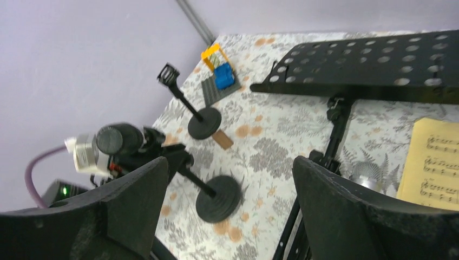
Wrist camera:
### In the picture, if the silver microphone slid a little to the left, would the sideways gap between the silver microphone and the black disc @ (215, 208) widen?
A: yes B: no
B

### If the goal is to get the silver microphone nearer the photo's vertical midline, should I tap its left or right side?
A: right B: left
A

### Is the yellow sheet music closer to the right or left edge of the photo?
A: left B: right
B

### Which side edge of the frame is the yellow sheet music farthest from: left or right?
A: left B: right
A

